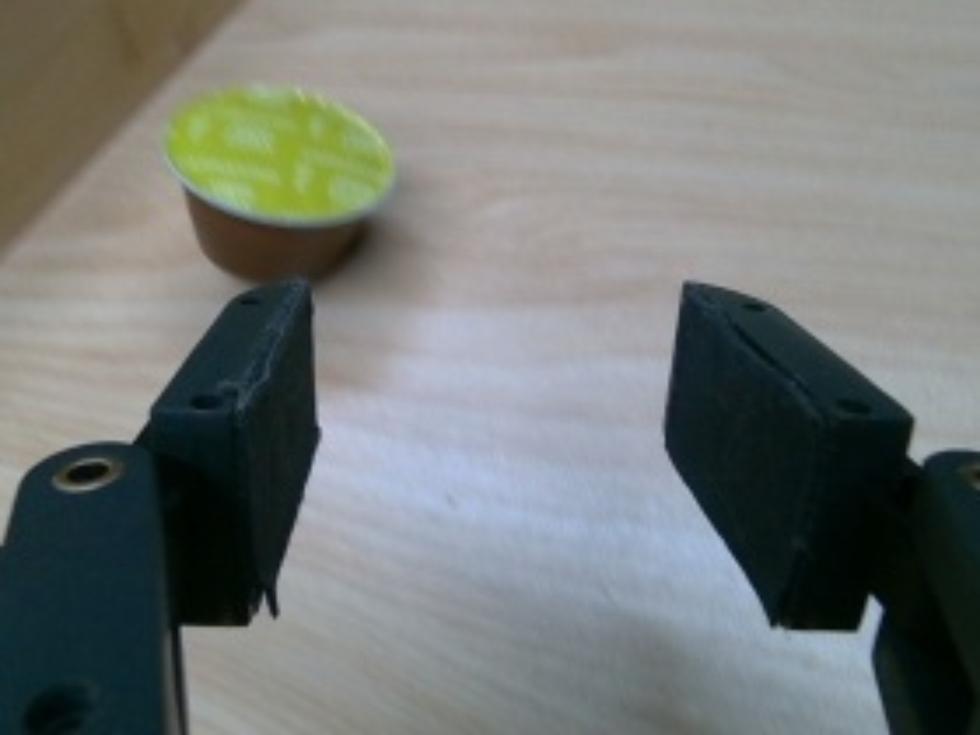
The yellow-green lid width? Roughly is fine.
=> About 51 mm.
